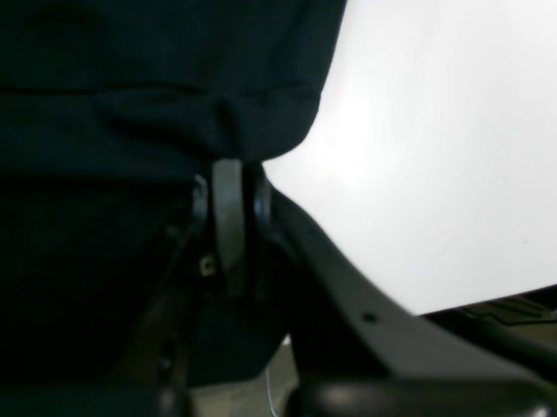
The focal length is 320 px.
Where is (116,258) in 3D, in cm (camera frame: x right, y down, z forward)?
(-6.3, 1.9, 11.7)

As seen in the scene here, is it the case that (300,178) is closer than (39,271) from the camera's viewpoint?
No

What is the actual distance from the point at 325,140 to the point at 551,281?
0.191 meters

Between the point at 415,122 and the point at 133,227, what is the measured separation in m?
0.157

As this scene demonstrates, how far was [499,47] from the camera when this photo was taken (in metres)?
0.207

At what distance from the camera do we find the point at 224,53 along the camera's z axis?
135mm

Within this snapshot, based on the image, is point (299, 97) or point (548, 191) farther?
point (548, 191)

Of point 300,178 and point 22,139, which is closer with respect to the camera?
point 22,139

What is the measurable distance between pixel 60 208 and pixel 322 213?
11.7 centimetres

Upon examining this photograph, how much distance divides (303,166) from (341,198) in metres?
0.027

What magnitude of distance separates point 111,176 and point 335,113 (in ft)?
0.365

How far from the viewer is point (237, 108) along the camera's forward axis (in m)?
0.134

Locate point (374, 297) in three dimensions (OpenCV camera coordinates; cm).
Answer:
(1.8, 1.8, 6.5)

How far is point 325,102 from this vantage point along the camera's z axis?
163 mm

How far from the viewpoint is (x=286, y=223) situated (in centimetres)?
8.6

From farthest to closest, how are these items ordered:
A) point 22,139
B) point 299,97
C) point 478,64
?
1. point 478,64
2. point 299,97
3. point 22,139

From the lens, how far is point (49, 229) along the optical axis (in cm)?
10.9

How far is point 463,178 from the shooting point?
200 millimetres

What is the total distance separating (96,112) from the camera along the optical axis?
115mm

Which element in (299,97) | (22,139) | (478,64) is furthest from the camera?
(478,64)

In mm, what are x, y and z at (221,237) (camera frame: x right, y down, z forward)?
(-18, 9, 96)

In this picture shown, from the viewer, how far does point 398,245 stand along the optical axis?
0.603 ft

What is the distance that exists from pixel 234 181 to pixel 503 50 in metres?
0.204
